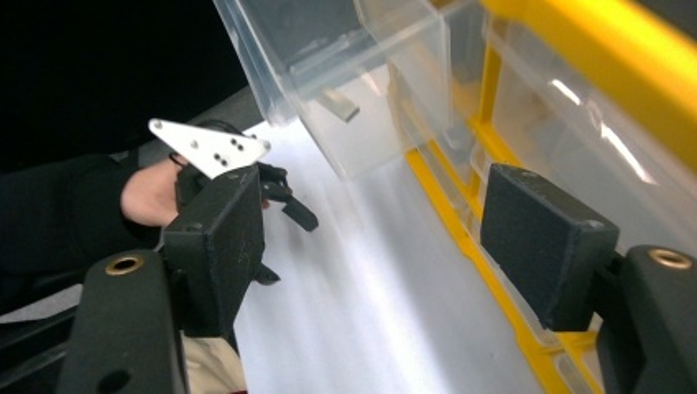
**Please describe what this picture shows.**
Two dark gripper fingers frame a view of a transparent container beside a yellow frame above a white surface, while a person's hand is visible on the left near a black device with a white plate attached.

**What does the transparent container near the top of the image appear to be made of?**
Clear plastic

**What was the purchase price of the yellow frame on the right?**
The price of the yellow frame cannot be determined from the photo.

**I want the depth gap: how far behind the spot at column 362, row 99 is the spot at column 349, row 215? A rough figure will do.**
0.28 m

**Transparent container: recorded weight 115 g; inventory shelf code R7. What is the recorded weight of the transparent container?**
115 g

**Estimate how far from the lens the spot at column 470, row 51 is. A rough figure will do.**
0.16 m

